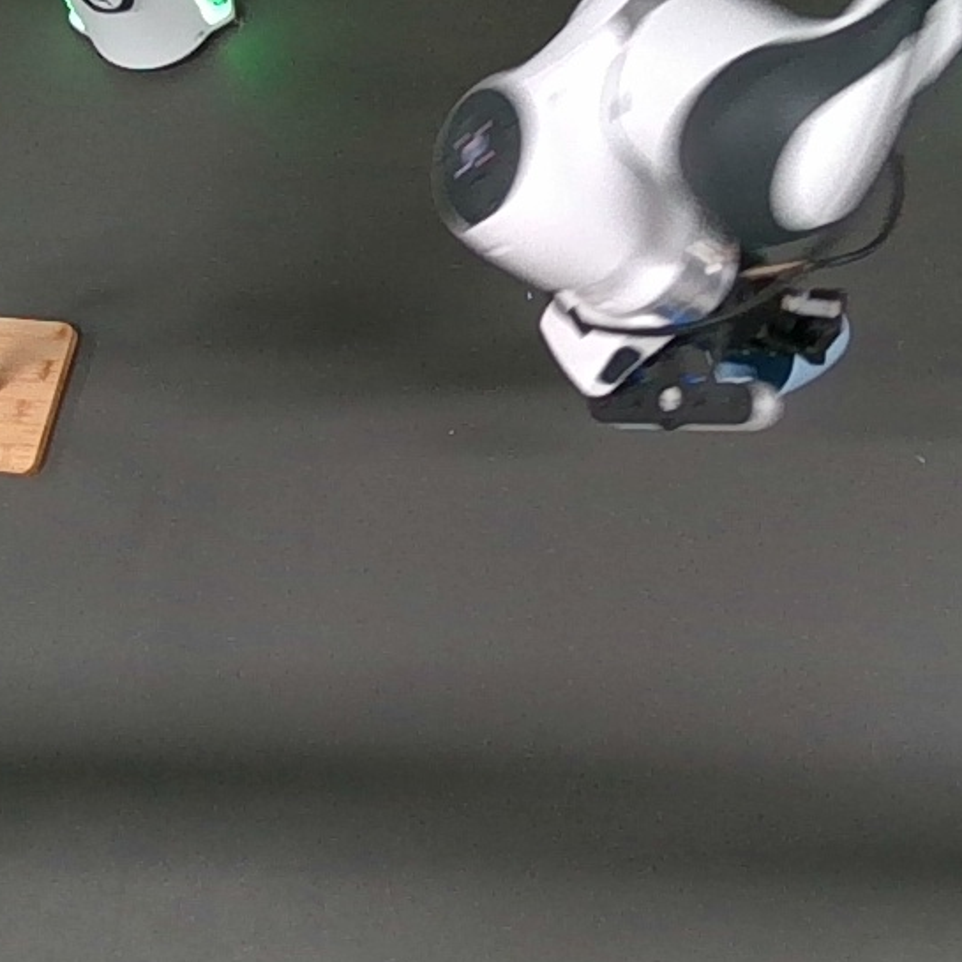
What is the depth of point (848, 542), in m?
1.054
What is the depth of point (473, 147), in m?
0.553
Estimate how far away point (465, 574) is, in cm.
106.0
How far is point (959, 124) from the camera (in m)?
1.198
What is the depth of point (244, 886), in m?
0.970
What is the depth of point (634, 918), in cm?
95.2
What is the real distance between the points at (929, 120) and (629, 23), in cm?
73.5
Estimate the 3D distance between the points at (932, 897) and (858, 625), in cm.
22.6
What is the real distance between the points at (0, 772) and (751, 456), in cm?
72.4
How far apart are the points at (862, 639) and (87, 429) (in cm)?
76.1
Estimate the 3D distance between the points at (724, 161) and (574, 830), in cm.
67.4
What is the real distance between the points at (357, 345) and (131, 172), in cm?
32.7
